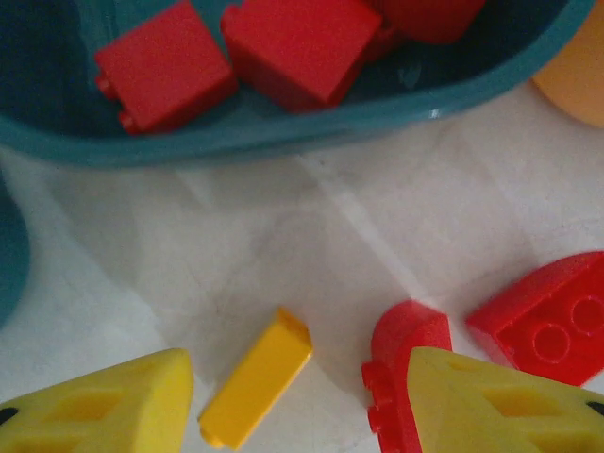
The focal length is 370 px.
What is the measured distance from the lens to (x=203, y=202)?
5.60 inches

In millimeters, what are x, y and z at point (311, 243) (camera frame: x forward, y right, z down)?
(143, 6, 6)

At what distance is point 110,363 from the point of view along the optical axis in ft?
0.46

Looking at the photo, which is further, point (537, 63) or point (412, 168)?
point (412, 168)

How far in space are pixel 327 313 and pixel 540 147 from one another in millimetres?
107

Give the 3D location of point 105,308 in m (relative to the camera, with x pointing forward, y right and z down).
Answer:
(0.140, -0.073, 0.031)

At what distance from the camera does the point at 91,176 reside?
0.14m

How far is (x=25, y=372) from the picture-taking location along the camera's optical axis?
13.8 cm

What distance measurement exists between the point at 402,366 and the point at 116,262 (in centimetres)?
10.9

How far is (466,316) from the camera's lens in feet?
0.47

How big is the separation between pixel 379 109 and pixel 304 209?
2.77 inches

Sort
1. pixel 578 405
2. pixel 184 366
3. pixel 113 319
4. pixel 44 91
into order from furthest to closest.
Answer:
pixel 113 319, pixel 44 91, pixel 184 366, pixel 578 405

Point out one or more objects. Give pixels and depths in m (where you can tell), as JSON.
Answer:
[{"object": "studded red brick", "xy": [552, 316], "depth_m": 0.120}, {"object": "rounded red brick", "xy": [406, 349]}, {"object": "yellow brick", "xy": [255, 392], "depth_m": 0.109}, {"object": "teal tub", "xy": [284, 128], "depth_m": 0.075}]

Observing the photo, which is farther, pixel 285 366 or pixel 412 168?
pixel 412 168

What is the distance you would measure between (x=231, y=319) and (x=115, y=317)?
0.145 feet

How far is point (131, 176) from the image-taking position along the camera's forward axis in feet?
0.47

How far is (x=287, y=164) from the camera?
144 millimetres

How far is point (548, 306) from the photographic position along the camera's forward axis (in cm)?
12.0
